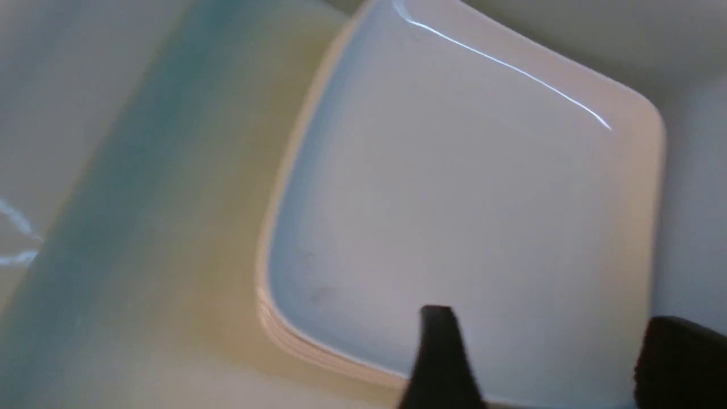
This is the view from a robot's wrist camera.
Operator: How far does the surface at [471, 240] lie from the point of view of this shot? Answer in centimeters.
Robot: The range from the camera to the surface at [471, 240] is 29.8 centimeters.
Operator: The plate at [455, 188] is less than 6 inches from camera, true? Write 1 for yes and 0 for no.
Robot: 0
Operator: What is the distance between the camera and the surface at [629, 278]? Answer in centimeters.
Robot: The estimated depth of the surface at [629, 278] from the camera is 31.8 centimeters.
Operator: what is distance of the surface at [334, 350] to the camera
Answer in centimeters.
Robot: The surface at [334, 350] appears at a camera distance of 24.1 centimeters.
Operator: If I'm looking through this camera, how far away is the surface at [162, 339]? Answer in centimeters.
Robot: Looking through the camera, the surface at [162, 339] is about 26.4 centimeters away.
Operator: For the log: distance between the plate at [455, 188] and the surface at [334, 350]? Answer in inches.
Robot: A string stretched from the plate at [455, 188] to the surface at [334, 350] would measure 4.7 inches.
